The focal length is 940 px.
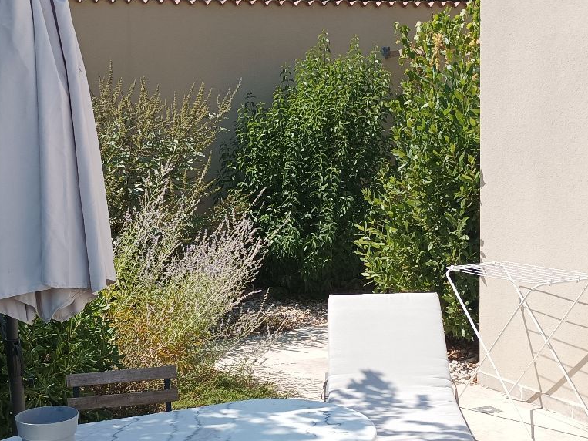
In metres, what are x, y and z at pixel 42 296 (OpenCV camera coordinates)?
(-0.97, 0.29, 3.52)

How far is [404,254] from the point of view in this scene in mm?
8088

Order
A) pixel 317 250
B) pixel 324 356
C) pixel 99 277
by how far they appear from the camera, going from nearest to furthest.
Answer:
pixel 99 277 < pixel 324 356 < pixel 317 250

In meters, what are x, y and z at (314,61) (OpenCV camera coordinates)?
(0.20, -1.69, 10.22)

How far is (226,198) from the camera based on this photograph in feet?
33.4

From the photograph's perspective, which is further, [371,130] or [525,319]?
[371,130]

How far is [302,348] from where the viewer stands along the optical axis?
833cm

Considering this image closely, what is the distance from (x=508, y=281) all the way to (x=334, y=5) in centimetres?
533

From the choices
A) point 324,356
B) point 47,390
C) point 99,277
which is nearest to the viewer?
point 99,277

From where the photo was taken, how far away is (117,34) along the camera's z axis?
1003cm

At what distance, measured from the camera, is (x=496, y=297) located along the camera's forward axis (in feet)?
22.5

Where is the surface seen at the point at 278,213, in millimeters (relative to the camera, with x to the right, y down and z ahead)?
(-169, -65, 9918)

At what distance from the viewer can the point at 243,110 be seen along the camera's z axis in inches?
417

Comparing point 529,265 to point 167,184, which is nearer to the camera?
point 529,265

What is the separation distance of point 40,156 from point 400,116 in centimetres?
578

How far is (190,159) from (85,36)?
5.77ft

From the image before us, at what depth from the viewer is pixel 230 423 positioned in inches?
141

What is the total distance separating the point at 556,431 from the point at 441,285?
2.20 m

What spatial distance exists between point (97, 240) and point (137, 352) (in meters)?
2.96

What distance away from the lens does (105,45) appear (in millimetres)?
9980

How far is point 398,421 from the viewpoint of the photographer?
15.9ft

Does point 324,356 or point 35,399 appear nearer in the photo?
point 35,399

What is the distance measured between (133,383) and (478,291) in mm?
3069
